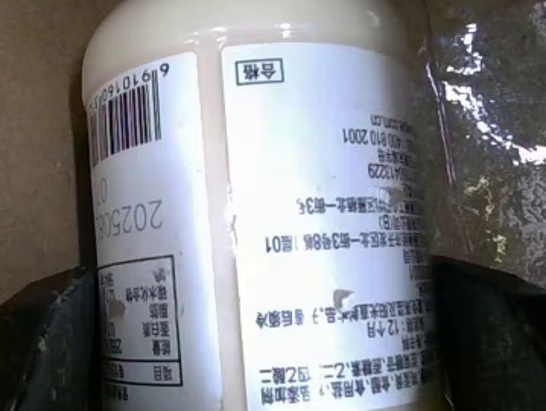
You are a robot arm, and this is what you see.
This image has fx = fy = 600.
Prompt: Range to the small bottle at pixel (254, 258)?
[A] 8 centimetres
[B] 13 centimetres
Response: [A]

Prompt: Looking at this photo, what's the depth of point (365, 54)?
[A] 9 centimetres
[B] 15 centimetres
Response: [A]

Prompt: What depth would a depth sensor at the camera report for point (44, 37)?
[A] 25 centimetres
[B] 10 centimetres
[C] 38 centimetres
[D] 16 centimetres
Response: [B]

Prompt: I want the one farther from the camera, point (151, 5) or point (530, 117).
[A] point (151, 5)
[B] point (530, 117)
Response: [B]

